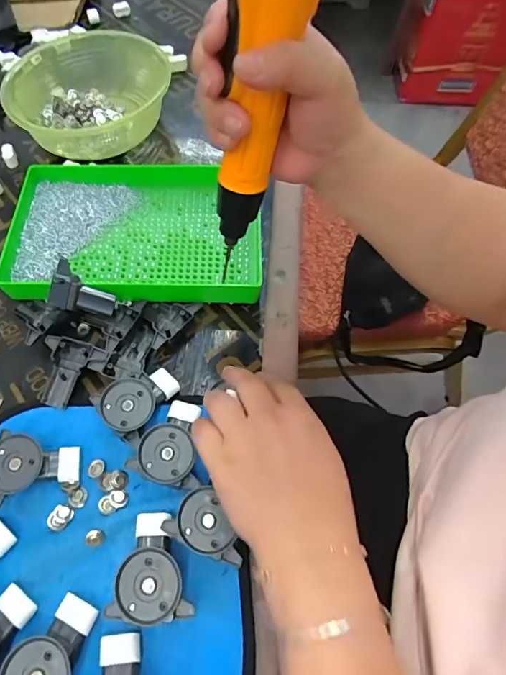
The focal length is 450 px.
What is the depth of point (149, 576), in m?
0.292
